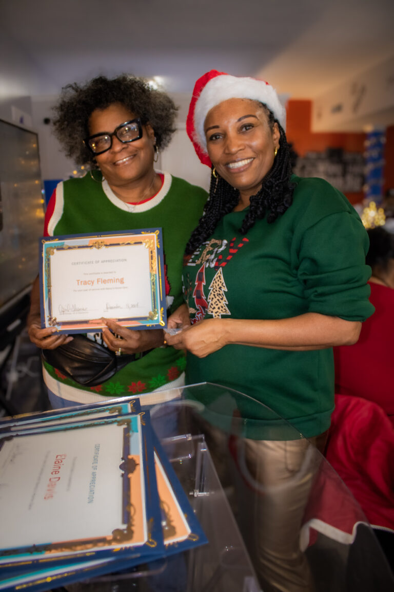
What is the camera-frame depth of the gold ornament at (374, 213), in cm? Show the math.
Edge pixels: (372, 201), (372, 228)
Actual size across the view ≈ 32.2 cm
Apparent size = 228 − 201 = 27 px
Focal length ≈ 390 px
Depth = focal length × actual size ÷ apparent size = 390 × 32.2 ÷ 27 = 465.1 cm
